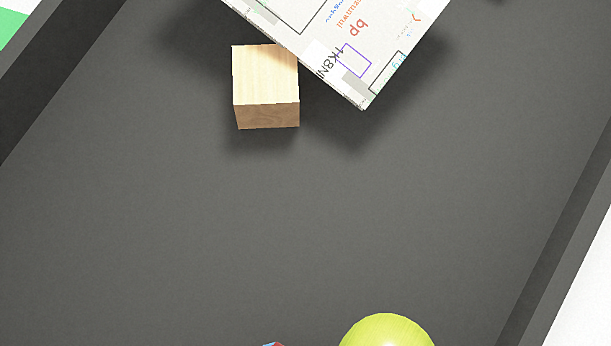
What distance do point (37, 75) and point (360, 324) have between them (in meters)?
0.295

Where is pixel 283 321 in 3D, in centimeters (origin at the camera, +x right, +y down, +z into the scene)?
(-1.5, 10.4, 53.1)

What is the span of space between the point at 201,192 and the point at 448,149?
18.8cm

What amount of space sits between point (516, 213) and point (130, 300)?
0.937 ft

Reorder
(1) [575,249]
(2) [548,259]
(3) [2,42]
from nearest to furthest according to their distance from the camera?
(1) [575,249] → (2) [548,259] → (3) [2,42]

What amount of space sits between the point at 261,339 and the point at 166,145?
16.2 cm

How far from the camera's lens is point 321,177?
0.564 metres

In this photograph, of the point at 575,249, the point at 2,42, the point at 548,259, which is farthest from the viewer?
the point at 2,42

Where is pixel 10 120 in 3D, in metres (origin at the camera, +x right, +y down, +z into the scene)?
(-0.212, -0.038, 0.546)

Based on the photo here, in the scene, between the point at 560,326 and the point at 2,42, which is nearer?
the point at 560,326

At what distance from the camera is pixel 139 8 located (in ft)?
1.992

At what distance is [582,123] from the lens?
57.9 cm

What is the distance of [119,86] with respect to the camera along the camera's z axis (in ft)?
1.923

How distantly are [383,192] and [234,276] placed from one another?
125 millimetres

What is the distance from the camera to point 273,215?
55.5 cm

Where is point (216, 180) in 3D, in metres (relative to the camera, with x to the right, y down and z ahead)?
(-0.066, 0.006, 0.563)

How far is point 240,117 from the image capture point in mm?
551

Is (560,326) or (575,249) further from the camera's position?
(560,326)

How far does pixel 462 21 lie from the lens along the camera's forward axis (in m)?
0.605

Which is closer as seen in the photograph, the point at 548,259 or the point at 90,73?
the point at 548,259

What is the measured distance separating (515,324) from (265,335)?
0.169 m

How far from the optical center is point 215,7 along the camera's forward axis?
60.8 cm

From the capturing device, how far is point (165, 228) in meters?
0.551
